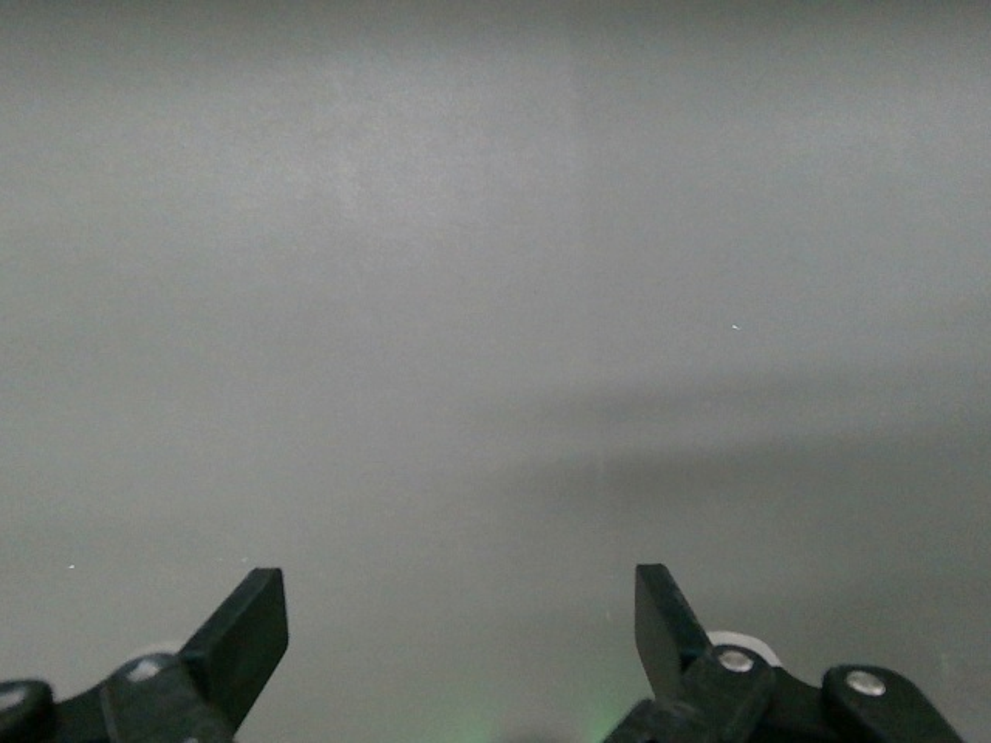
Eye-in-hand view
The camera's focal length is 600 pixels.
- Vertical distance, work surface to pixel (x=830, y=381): 0.0 centimeters
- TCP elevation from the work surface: 42.1 centimeters
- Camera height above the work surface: 57.0 centimeters
